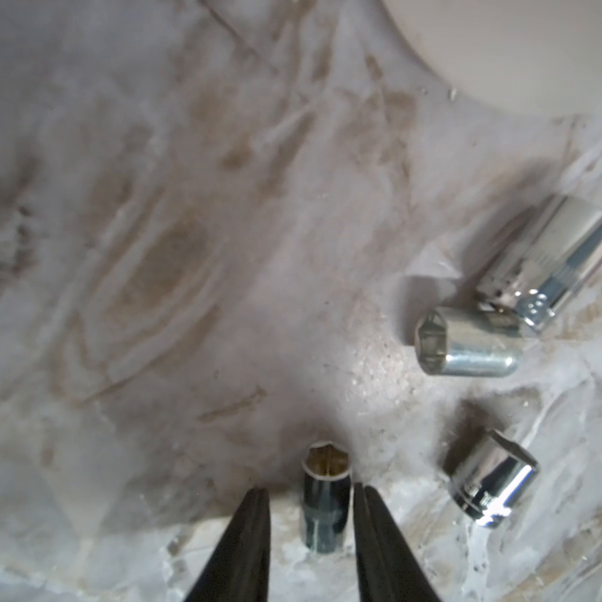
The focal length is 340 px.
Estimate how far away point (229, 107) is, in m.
0.067
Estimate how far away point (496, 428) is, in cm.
10.3
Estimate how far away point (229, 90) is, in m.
0.066
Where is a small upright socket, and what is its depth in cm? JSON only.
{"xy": [325, 500], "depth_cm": 8.8}
